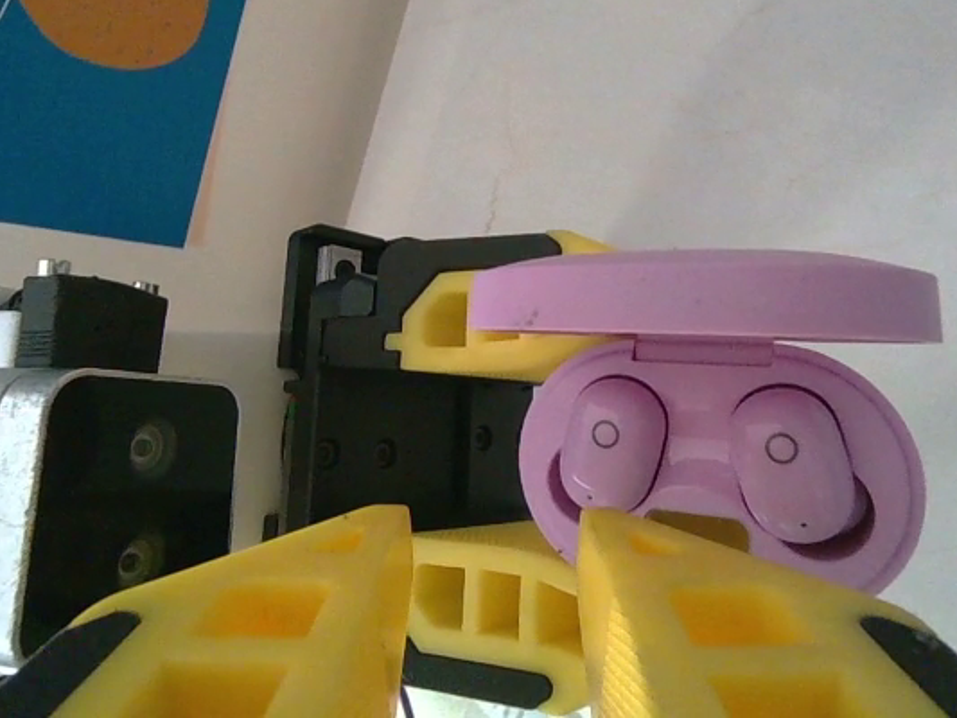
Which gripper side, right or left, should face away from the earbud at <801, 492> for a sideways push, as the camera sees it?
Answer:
left
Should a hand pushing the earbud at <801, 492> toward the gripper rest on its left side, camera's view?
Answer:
no
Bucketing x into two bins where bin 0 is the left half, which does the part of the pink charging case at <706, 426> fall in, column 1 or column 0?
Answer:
column 1
